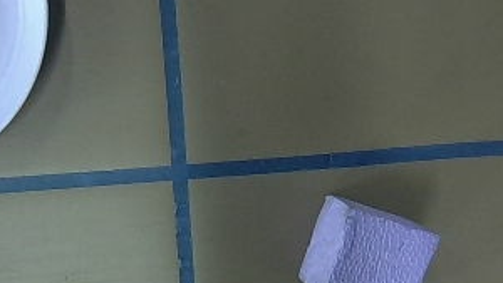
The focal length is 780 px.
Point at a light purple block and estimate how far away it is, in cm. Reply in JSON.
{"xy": [369, 257], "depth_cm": 44.9}
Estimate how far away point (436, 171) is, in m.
0.506
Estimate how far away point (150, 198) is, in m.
0.502
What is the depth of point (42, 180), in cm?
49.6
